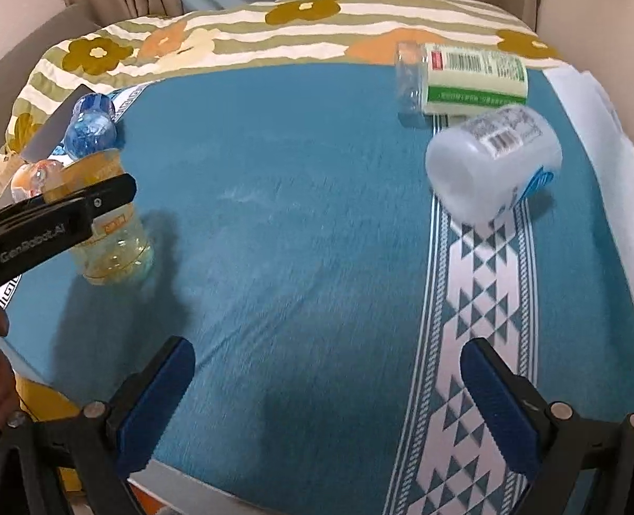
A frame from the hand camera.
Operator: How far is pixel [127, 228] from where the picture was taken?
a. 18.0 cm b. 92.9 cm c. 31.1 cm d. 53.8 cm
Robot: a
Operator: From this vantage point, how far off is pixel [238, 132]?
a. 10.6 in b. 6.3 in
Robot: a
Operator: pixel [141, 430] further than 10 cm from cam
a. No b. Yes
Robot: a
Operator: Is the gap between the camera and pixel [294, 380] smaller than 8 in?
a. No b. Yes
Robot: b
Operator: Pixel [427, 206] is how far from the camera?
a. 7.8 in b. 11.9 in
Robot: a
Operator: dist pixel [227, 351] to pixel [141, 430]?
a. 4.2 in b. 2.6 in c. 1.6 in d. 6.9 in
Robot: a
